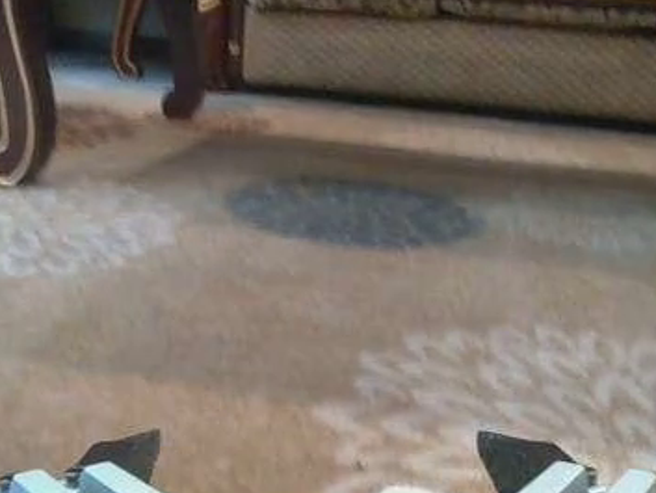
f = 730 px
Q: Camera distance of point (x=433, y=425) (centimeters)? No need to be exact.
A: About 52 cm.
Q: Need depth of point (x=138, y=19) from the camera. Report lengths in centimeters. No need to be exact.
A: About 229 cm.
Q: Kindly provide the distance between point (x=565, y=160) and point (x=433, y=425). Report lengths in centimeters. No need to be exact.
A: About 118 cm.
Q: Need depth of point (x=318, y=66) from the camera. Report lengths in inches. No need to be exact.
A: About 82 in.
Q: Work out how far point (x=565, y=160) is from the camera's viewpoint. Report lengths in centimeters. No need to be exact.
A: About 158 cm.
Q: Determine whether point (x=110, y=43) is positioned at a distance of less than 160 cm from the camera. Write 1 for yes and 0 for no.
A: 0
